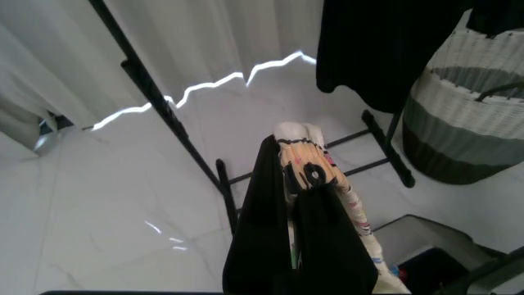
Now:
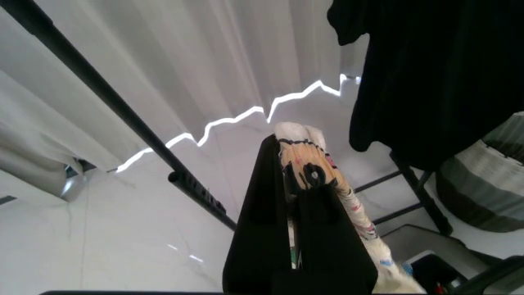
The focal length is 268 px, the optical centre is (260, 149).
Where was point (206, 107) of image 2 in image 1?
[187, 71]
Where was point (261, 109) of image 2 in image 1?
[241, 75]
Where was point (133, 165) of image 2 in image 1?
[110, 124]
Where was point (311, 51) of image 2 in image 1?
[290, 16]
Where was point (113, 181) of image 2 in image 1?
[88, 139]
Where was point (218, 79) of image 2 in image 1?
[197, 38]
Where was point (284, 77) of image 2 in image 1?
[264, 42]
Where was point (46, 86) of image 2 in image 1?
[19, 22]
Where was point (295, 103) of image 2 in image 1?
[275, 70]
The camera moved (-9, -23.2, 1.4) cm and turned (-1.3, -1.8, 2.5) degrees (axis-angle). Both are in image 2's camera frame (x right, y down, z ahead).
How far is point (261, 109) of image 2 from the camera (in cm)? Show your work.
Same point in image 1: (241, 75)
Lens distortion: small
With the camera's turn undone = (241, 75) rotated by (1.3, 1.8, -2.5) degrees = (246, 69)
Disparity in y = 69 − 109 = -40 px
Pixels from centre = 69 − 149 = -80 px
Depth = (focal length × move down − pixels from centre × move ahead) / disparity = (268 × (-23.2) − (-80) × 1.4) / (-40) = (-6217.6 − (-112)) / (-40) = -6105.6 / (-40) = 152.6 cm
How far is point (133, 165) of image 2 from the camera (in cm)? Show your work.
Same point in image 1: (110, 124)
Lens distortion: small
With the camera's turn undone = (110, 124) rotated by (1.3, 1.8, -2.5) degrees = (120, 125)
Disparity in y = 125 − 165 = -40 px
Pixels from centre = 125 − 149 = -24 px
Depth = (focal length × move down − pixels from centre × move ahead) / disparity = (268 × (-23.2) − (-24) × 1.4) / (-40) = (-6217.6 − (-33.6)) / (-40) = -6184 / (-40) = 154.6 cm
